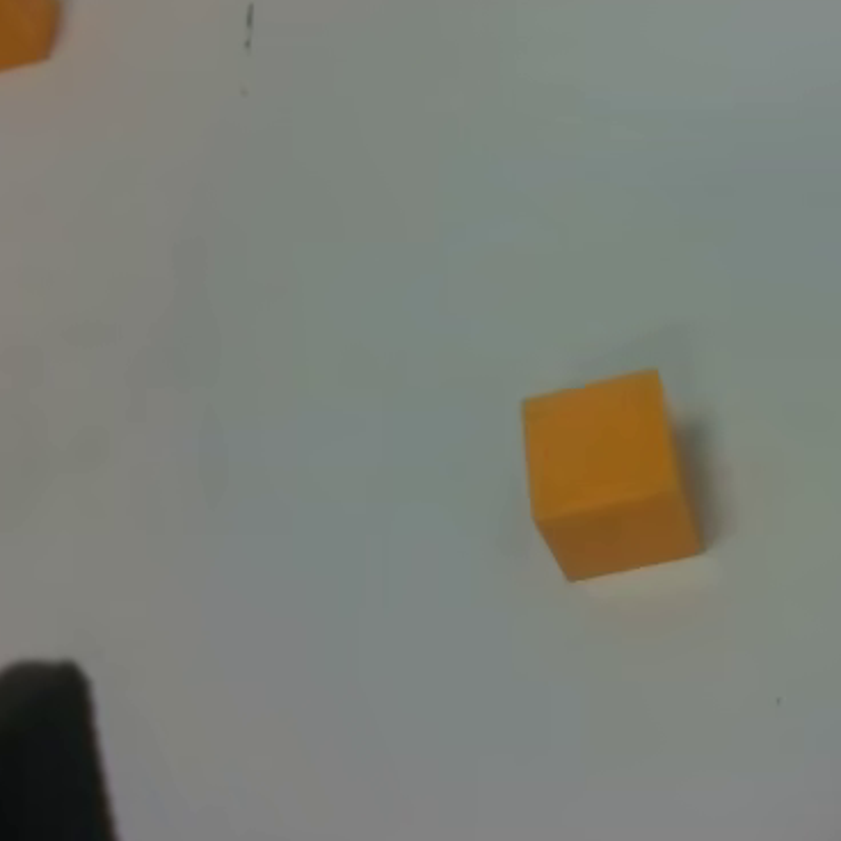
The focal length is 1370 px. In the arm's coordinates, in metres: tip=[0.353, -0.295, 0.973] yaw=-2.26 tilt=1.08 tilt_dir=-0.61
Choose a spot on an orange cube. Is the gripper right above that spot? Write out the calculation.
Orange cube: pixel (609, 471)
Going straight down, the gripper lands: below the image
Error right in the image ≈ -0.021 m
Error up in the image ≈ 0.131 m
Image right, in the arm's axes = (cos(yaw), sin(yaw)) = (cos(-2.26), sin(-2.26)) = (-0.636, -0.772)
Image up, in the arm's axes = (-sin(yaw), cos(yaw)) = (0.772, -0.636)
Move = error right × image right + error up × image up = -0.021 × (-0.636, -0.772) + 0.131 × (0.772, -0.636) = (0.114, -0.067) m
Goal = tip + move = (0.353, -0.295) + (0.114, -0.067) = (0.467, -0.362) m
Distance to move = √(0.114² + (-0.067)²) = 0.132 m
Lined up (within 0.02 m)? 0.132 ≥ 0.02, so no
